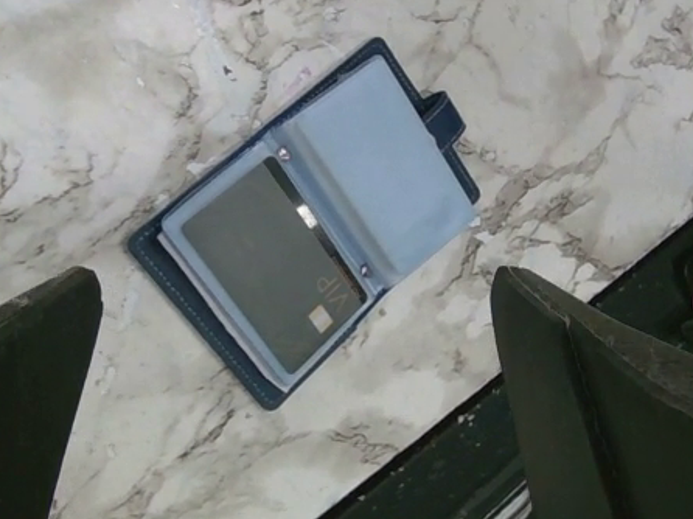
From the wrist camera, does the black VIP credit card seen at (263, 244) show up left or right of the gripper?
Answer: My answer: left.
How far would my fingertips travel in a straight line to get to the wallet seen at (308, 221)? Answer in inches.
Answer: I'd put it at 6.3 in.
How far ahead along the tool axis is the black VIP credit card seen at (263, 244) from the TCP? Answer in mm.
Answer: It's 94 mm.
